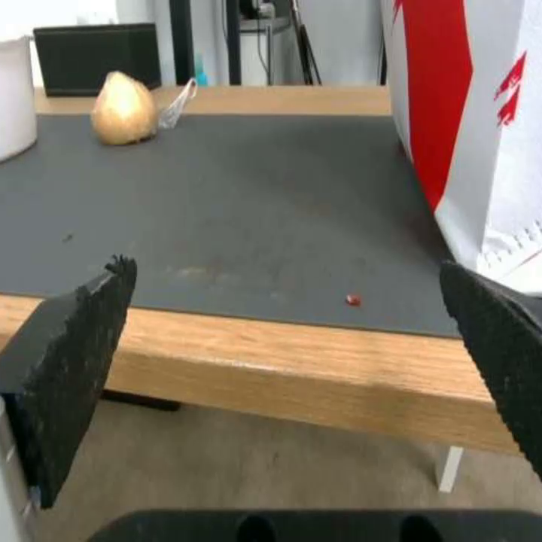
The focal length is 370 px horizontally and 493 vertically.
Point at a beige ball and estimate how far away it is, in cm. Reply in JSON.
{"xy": [124, 115], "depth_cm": 43.5}
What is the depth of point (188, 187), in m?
0.36
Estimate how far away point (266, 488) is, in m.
1.02
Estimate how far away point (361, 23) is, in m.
2.72
